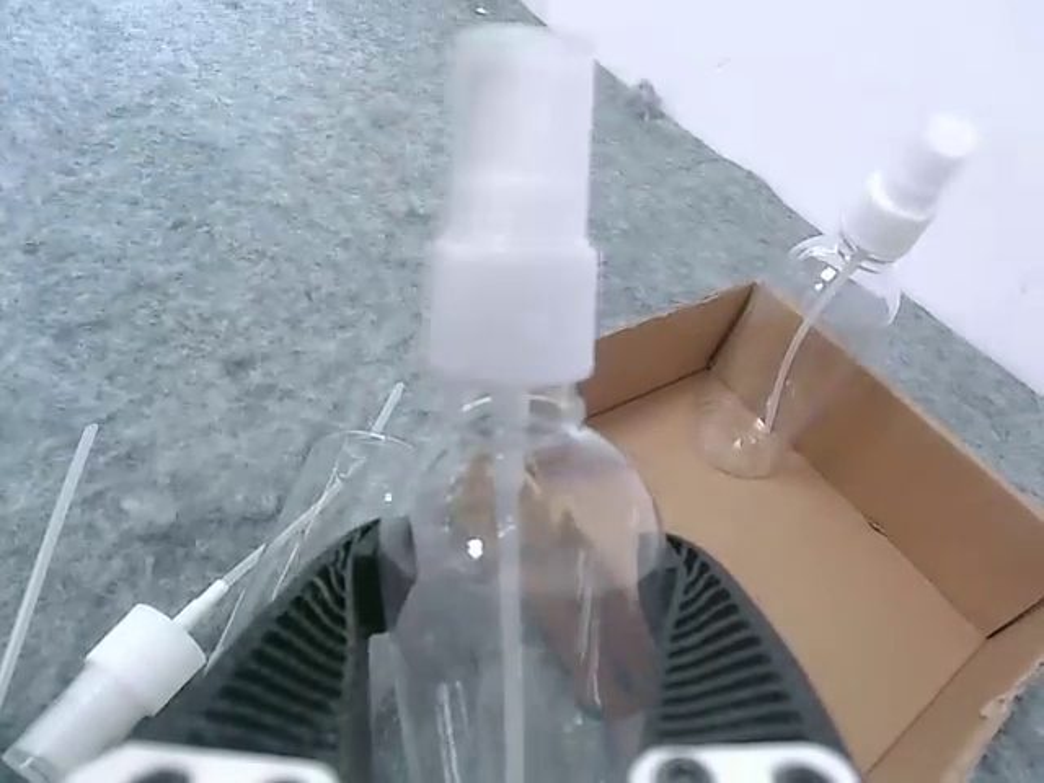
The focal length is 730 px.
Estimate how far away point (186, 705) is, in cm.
8.2
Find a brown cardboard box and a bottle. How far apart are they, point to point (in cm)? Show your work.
Brown cardboard box: at (886, 553), depth: about 27.9 cm
Bottle: at (889, 219), depth: about 22.0 cm
Gap across the image: about 11.6 cm
Depth gap = 27.9 - 22.0 = 5.9 cm
Distance = sqrt(gap across the image^2 + depth gap^2) = sqrt(11.6^2 + 5.9^2) = 13.0 cm
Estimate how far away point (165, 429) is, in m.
0.234
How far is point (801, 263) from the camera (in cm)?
25.9
